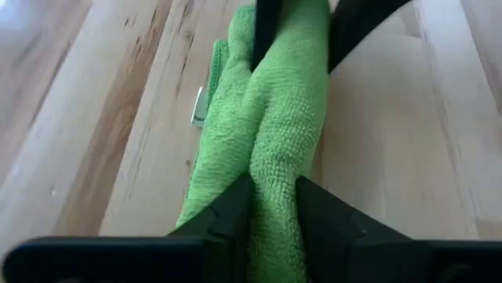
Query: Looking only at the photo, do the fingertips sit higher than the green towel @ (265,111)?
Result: No.
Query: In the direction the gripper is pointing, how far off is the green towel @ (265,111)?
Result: 1.5cm.
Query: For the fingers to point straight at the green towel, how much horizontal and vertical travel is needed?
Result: 0.5cm left, 3.0cm up.
